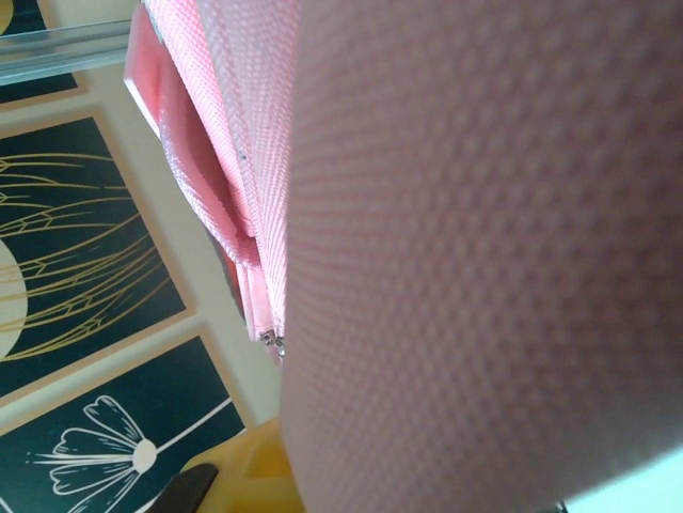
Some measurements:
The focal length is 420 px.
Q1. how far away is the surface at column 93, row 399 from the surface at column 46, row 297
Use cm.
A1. About 14.8 centimeters, straight-line.

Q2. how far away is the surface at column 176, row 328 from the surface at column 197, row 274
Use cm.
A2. About 8.4 centimeters, straight-line.

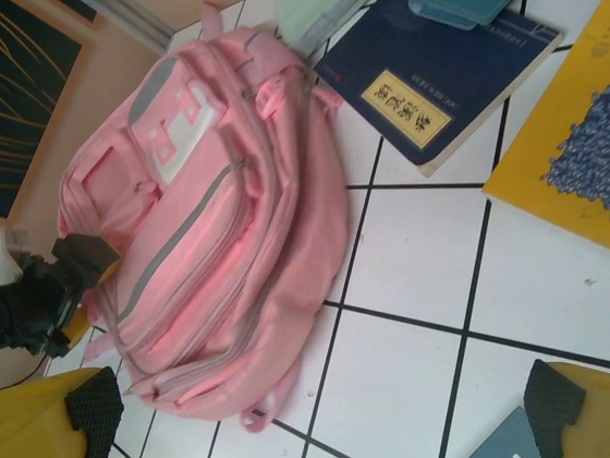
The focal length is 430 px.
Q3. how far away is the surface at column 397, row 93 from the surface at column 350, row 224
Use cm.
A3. About 11.7 centimeters, straight-line.

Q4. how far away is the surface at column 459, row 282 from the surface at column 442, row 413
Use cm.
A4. About 8.2 centimeters, straight-line.

